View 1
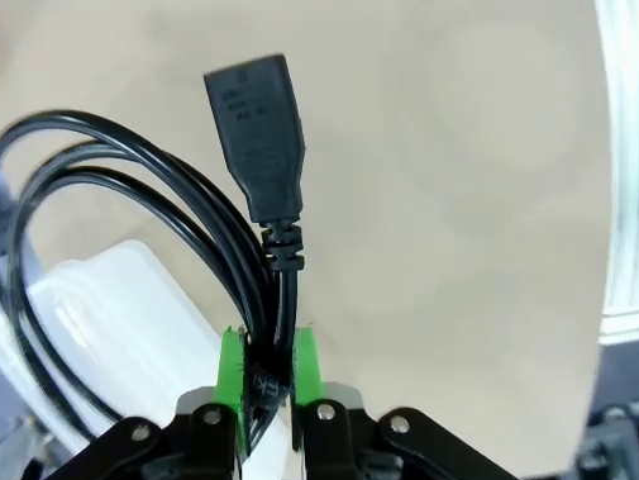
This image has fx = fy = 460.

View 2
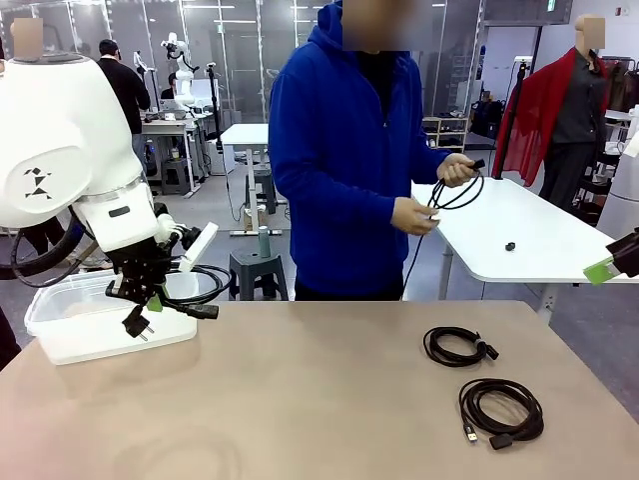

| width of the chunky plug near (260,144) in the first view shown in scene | 0.023 m |
